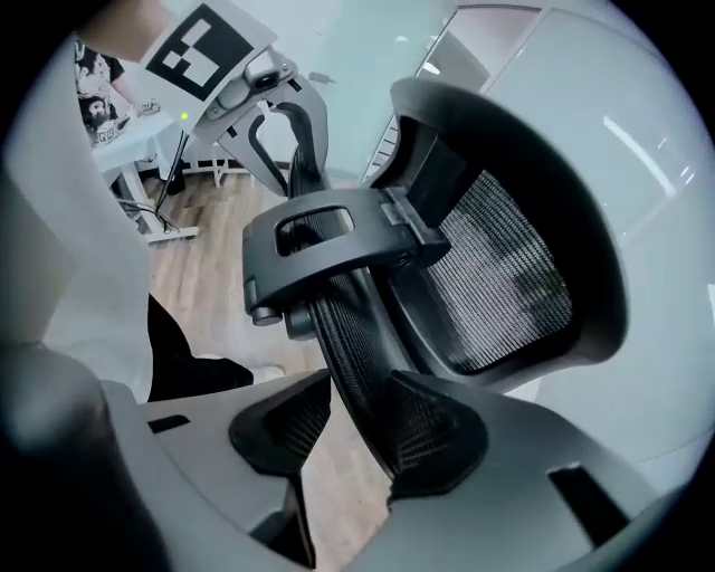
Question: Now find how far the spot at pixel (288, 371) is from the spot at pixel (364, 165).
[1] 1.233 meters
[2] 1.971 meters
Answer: 2

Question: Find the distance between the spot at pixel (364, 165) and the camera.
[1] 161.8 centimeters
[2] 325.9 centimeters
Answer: 1

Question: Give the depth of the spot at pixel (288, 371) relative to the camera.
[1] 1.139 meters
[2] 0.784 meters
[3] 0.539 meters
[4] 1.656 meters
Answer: 2

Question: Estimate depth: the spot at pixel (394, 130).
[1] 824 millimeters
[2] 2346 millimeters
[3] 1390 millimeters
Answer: 3

